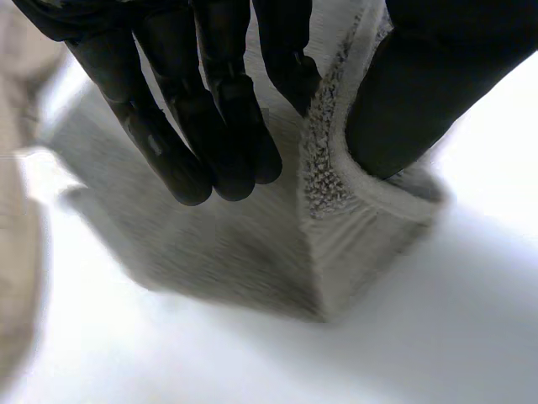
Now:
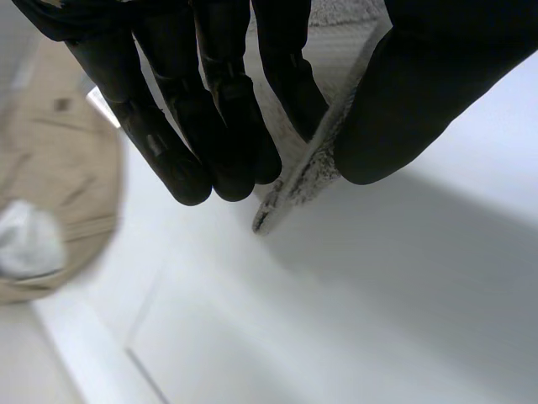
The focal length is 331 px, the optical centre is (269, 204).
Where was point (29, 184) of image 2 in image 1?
out of view
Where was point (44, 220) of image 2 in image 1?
out of view
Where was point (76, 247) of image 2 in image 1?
out of view
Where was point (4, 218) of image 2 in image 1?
out of view
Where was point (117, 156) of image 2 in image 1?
[34, 258]
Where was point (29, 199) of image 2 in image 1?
out of view
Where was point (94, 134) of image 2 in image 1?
[8, 230]
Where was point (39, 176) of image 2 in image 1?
out of view
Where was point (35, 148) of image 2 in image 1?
out of view
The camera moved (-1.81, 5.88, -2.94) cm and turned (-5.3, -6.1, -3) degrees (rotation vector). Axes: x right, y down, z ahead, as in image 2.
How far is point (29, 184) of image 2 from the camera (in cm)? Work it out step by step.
Same point in image 1: out of view, so can't triangulate
Depth ~ 38.6 cm
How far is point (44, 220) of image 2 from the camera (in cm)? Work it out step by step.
Same point in image 1: out of view, so can't triangulate
Depth ~ 36.6 cm
